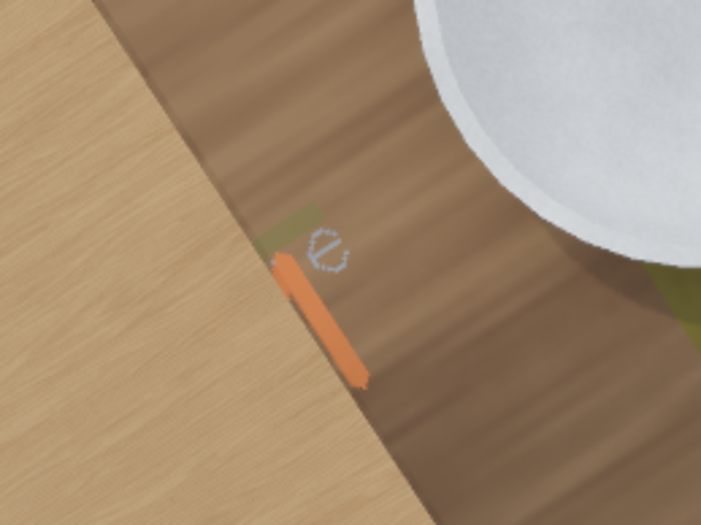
Operator: What's the depth to the surface at (4, 109)? [centimetres] Roughly is fine. Digits only.
Robot: 114
Operator: Report the depth value at the surface at (469, 380). [centimetres] Roughly is fine. Digits only.
Robot: 18
Operator: Roughly how far is the surface at (604, 418) from the surface at (469, 380) in the actual scene? [centimetres] Roughly is fine. Digits only.
Robot: 2
Operator: Tell me if the surface at (39, 488) is farther away than the surface at (604, 418). True or false?
Robot: true
Operator: Distance, the surface at (326, 323) to the surface at (101, 225)? [centimetres] Roughly is fine. Digits only.
Robot: 96
Operator: The surface at (133, 98) and the surface at (326, 323): which is further from the camera?
Robot: surface at (133, 98)
